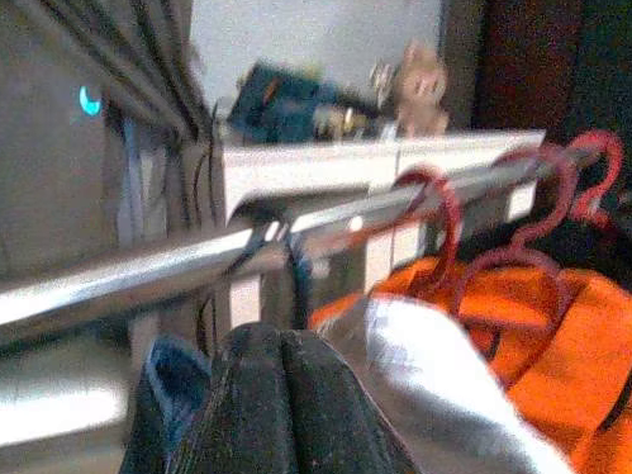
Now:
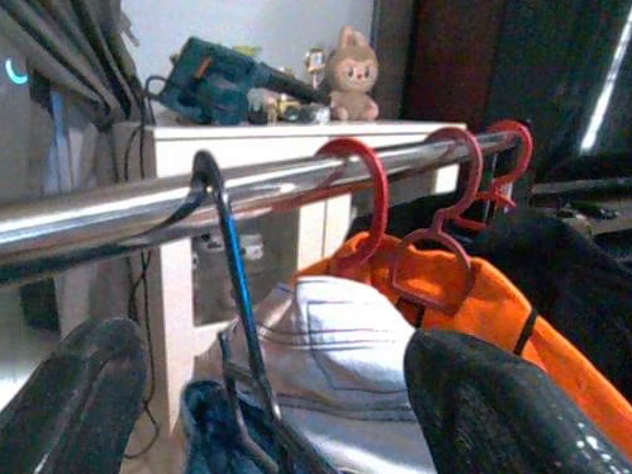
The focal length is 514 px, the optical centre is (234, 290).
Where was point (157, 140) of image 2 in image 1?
[225, 163]
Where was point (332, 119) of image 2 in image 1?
[399, 132]
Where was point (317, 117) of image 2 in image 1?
[384, 131]
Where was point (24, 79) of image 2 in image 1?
[97, 106]
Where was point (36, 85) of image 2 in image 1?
[110, 114]
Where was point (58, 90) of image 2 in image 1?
[131, 118]
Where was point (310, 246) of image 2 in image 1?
[380, 264]
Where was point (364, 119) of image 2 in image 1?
[433, 131]
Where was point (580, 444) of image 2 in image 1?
on the gripper
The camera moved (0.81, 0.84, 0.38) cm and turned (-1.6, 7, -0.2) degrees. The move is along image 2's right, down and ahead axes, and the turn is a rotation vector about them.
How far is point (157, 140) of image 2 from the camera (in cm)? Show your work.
In image 1: (225, 163)
Lens distortion: small
With the camera's turn undone = (225, 163) rotated by (1.6, -7, 0.2) degrees = (162, 146)
Disparity in y = 146 − 140 = 6 px, too small to triangulate
Depth by eye ≈ 85.7 cm
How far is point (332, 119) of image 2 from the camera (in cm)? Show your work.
In image 1: (399, 132)
Lens distortion: small
With the camera's turn undone = (399, 132) rotated by (1.6, -7, 0.2) degrees = (334, 122)
Disparity in y = 122 − 119 = 3 px, too small to triangulate
Depth by eye ≈ 133.8 cm
